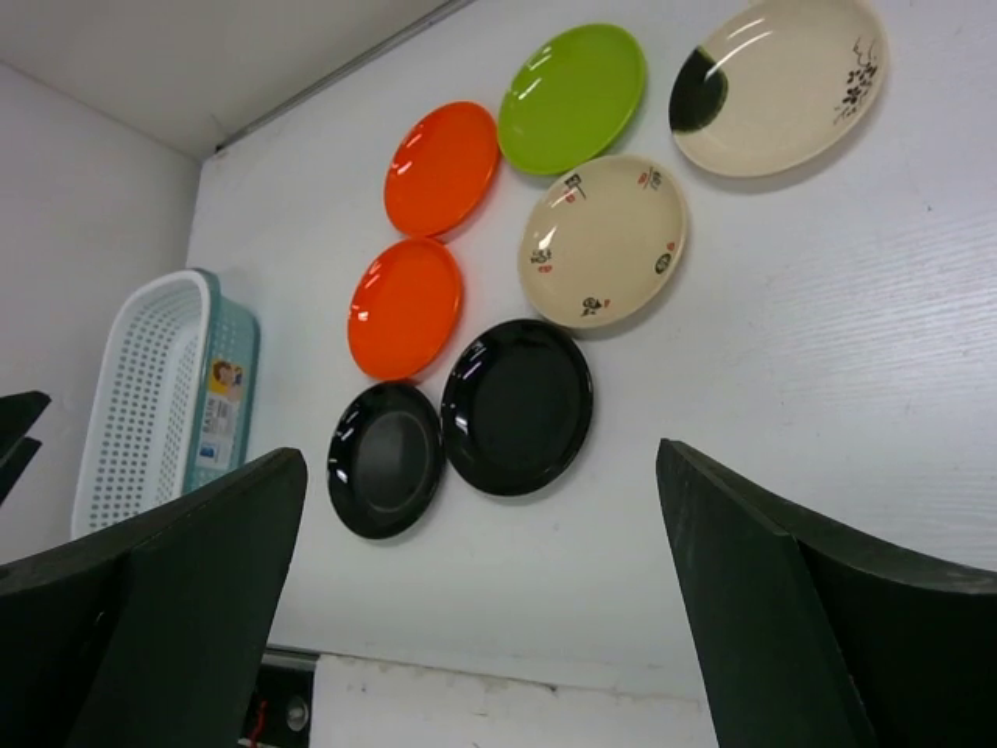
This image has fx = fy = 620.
### If the gripper moves 10 centimeters straight forward, do its fingertips undershoot the position level with the black plate at column 517, row 396?
a) Yes b) No
a

### Can you tell me which way the gripper should slide sideways to avoid the beige plate at column 600, row 250?
a) left b) right
a

### Vertical direction only, in the image: which way is the black plate at column 517, row 396 from the beige plate at column 600, row 250, up or down?
a) down b) up
a

### Relative to the gripper, is the black plate at column 517, row 396 on the right or the left in this photo?
a) right b) left
a

